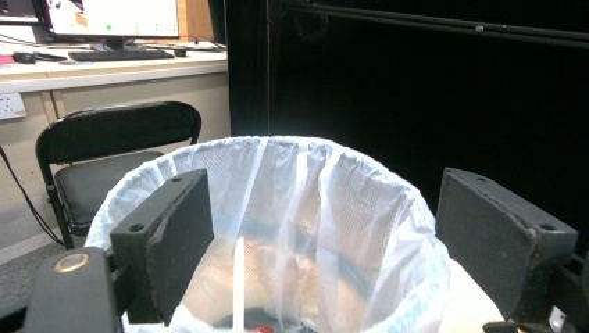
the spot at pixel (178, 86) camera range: 1.54 m
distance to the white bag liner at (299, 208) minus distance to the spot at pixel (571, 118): -0.58 m
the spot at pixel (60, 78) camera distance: 1.13 m
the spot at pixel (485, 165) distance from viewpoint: 1.12 m
